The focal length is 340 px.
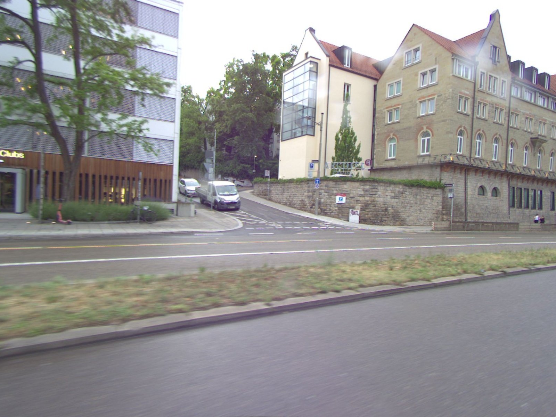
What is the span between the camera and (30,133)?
22609 millimetres

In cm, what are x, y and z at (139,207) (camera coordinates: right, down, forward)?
(-829, -7, 2000)

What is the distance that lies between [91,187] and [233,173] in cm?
2690

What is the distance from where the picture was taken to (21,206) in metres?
22.4

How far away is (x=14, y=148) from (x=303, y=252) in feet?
72.8

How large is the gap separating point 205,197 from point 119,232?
15.0 metres

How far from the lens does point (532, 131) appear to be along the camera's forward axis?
43307 millimetres

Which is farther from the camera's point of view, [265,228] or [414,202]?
[414,202]

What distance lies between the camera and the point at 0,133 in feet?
71.5

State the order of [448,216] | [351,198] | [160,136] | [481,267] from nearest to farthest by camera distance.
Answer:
[481,267] < [160,136] < [351,198] < [448,216]

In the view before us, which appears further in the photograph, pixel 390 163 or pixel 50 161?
pixel 390 163

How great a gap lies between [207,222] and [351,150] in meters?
19.7

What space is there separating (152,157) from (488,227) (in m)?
29.6

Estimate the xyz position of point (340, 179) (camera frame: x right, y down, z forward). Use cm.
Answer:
(537, -241, 3000)

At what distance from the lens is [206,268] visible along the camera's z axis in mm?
6645

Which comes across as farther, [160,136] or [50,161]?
[160,136]

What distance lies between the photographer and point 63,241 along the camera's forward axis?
11.7m

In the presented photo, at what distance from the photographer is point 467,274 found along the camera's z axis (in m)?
7.86

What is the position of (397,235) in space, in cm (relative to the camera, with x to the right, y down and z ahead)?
(665, 145, 1953)

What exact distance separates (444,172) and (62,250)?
33698 millimetres

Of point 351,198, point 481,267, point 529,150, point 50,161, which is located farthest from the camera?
point 529,150

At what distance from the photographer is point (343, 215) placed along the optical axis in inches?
1177

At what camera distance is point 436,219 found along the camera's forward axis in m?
27.5
